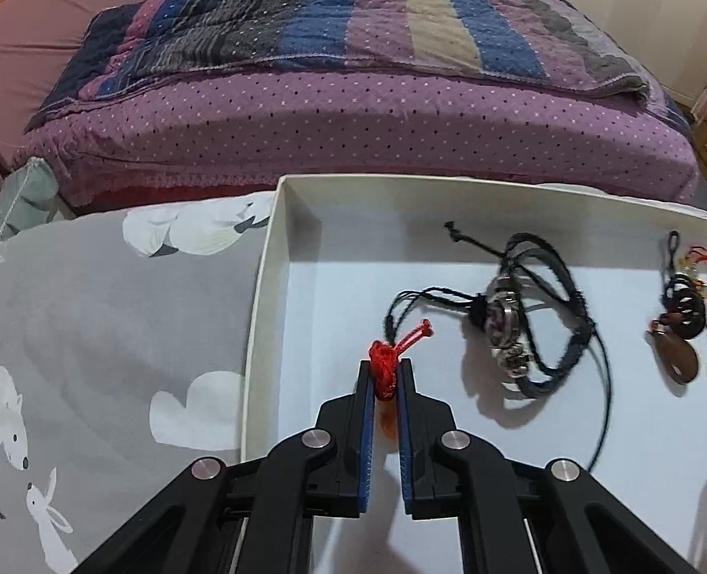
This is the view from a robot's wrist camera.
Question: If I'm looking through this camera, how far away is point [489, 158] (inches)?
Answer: 30.2 in

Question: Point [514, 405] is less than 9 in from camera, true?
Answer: yes

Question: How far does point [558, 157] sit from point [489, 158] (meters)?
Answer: 0.185 m

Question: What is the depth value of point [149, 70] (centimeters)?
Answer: 71.9 cm

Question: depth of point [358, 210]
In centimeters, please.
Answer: 15.7 cm

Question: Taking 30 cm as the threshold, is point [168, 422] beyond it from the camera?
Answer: no

